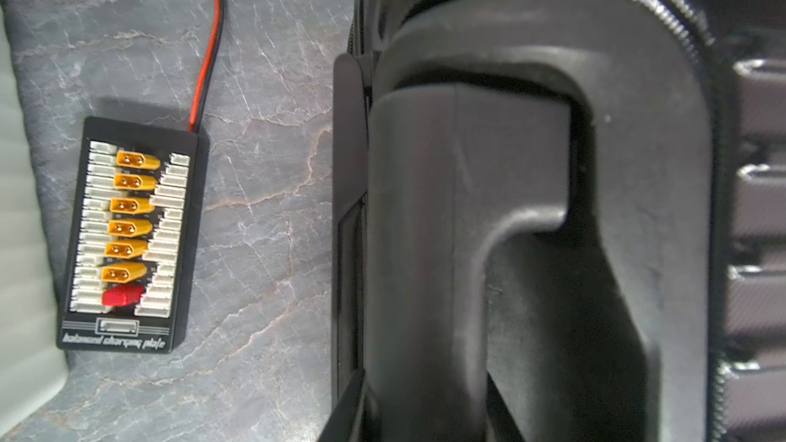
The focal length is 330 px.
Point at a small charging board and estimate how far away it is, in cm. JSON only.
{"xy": [142, 164], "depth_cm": 20.7}
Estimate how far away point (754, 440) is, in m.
0.082
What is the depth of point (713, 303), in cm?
7.2
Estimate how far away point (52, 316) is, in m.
0.208
